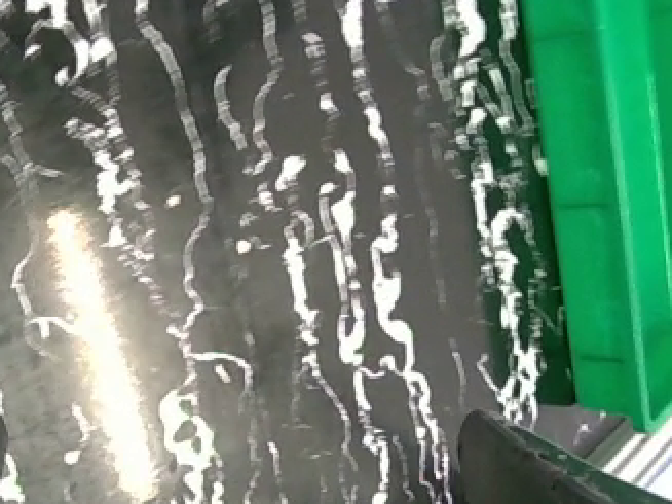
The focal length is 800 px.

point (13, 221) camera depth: 31 centimeters.
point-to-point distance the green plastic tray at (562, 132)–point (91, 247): 40 centimeters.
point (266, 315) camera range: 42 centimeters.
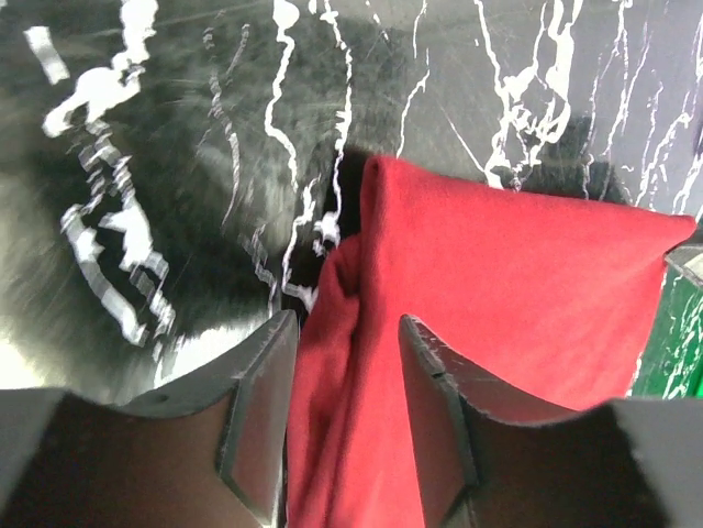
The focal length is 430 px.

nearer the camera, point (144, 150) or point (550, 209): Point (144, 150).
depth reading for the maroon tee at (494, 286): 19 centimeters.
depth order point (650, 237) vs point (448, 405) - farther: Point (650, 237).
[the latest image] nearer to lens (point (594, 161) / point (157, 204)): Point (157, 204).
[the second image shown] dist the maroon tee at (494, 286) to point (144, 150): 15 centimeters.
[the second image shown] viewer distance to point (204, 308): 14 centimeters.
